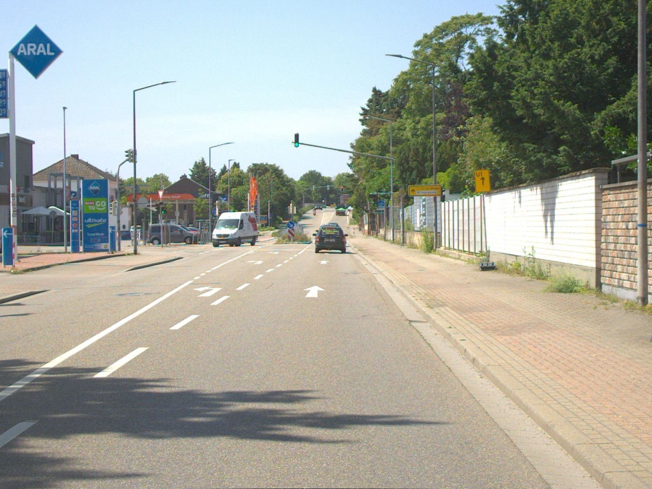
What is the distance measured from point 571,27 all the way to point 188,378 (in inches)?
687

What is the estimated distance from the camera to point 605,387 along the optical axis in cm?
1226

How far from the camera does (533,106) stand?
97.5ft

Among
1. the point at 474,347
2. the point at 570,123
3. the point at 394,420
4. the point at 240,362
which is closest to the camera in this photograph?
the point at 394,420

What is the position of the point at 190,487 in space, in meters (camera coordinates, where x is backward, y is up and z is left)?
(-8.01, -1.38, 0.77)

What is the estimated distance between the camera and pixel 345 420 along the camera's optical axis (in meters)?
10.7

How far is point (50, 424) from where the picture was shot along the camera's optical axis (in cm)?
1041

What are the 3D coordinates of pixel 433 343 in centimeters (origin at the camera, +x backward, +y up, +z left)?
(-1809, -127, -140)

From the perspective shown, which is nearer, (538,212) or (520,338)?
(520,338)

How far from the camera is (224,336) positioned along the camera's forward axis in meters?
18.7

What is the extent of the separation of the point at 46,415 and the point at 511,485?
4284 mm

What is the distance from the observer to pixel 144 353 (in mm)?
15871

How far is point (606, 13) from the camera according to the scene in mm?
29453

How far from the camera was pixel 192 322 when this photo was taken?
21135 millimetres

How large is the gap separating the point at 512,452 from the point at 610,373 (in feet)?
14.4

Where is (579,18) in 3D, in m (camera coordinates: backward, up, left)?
(-28.70, 4.61, -5.19)

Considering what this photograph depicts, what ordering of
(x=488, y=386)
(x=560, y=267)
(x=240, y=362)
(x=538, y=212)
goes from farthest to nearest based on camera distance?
1. (x=538, y=212)
2. (x=560, y=267)
3. (x=240, y=362)
4. (x=488, y=386)

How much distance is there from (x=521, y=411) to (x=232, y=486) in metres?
4.11

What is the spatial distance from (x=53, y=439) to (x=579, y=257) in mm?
20573

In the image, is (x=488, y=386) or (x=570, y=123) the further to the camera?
(x=570, y=123)

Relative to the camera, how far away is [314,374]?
1408 cm

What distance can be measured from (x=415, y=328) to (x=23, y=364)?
23.8 feet

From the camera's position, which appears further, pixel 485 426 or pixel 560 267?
pixel 560 267
